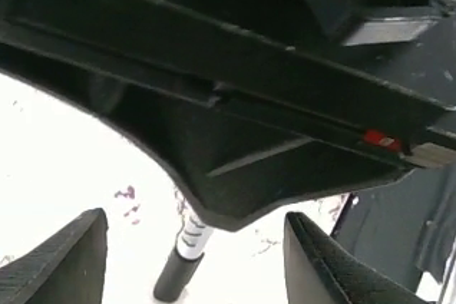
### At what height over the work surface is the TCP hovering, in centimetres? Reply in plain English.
The tool tip's height over the work surface is 10.2 centimetres.

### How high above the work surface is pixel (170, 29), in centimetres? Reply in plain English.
Relative to the work surface, the height of pixel (170, 29) is 18.6 centimetres.

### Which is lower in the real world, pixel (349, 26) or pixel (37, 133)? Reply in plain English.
The one that's lower is pixel (37, 133).

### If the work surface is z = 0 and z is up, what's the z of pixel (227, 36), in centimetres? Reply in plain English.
Relative to the work surface, the height of pixel (227, 36) is 18.7 centimetres.

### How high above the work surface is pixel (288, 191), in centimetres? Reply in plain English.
Measured up from the work surface, pixel (288, 191) is at 11.5 centimetres.

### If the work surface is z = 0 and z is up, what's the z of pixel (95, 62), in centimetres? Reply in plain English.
Pixel (95, 62) is 17.3 centimetres above the work surface.

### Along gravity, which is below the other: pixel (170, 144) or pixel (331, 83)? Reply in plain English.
The one that's lower is pixel (170, 144).

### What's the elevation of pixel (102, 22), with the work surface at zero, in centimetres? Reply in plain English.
Relative to the work surface, the height of pixel (102, 22) is 18.6 centimetres.

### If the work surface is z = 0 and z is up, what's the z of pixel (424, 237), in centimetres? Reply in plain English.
Pixel (424, 237) is 0.0 centimetres above the work surface.

